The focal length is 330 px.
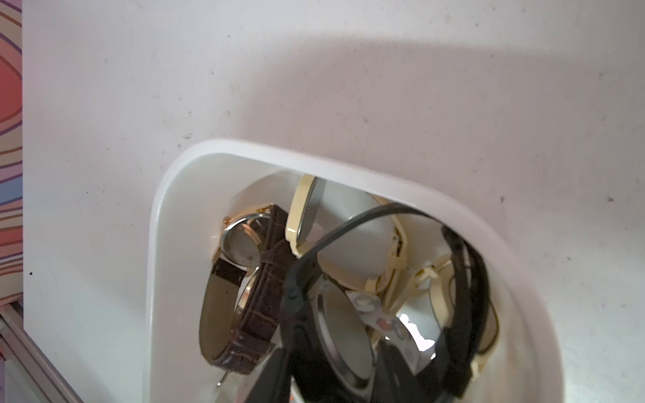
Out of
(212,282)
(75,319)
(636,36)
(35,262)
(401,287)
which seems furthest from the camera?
(35,262)

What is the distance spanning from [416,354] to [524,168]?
0.085 meters

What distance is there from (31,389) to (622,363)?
59.9 cm

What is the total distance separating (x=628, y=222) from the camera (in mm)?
114

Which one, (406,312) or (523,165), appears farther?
(406,312)

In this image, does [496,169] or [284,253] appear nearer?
[496,169]

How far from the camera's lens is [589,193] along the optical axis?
0.119 metres

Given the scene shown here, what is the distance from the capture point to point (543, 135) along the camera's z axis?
0.405 ft

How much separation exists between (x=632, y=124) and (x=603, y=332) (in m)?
0.075

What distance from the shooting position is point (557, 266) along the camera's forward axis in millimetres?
128

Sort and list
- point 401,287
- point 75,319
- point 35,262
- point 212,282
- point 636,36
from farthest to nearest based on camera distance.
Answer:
point 35,262, point 75,319, point 212,282, point 401,287, point 636,36

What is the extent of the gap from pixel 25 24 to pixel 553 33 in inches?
18.78

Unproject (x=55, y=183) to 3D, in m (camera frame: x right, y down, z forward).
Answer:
(-0.271, -0.019, 0.350)

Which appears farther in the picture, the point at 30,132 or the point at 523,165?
the point at 30,132

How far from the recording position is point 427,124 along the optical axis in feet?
0.479

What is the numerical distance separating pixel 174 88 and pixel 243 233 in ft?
0.411

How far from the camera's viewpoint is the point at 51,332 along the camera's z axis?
15.73 inches

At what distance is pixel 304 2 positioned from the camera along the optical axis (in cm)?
17.0

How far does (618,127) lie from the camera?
0.111 m

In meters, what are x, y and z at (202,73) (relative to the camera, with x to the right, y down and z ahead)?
(-0.080, -0.080, 0.218)

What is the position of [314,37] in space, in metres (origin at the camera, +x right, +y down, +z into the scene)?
(-0.004, -0.082, 0.170)

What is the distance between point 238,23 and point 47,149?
0.928 feet

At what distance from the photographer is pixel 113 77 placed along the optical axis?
0.274 m
